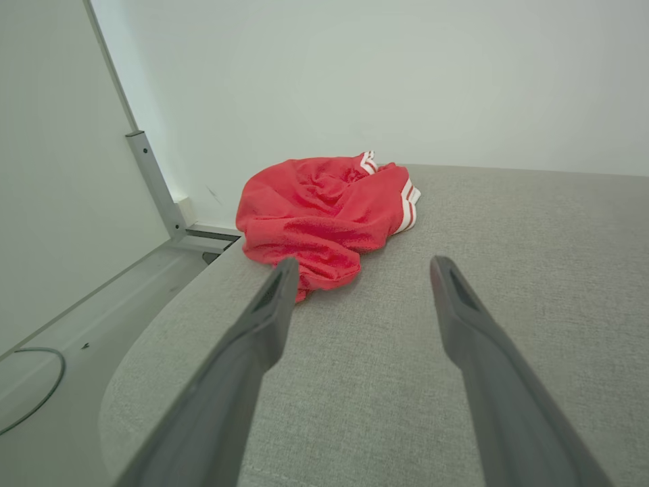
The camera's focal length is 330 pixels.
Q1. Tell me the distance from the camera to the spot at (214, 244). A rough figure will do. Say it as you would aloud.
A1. One hundred one centimetres

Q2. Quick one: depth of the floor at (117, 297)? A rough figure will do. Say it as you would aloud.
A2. Ninety-three centimetres

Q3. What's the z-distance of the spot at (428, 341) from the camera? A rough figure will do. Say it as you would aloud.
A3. Twenty-four centimetres

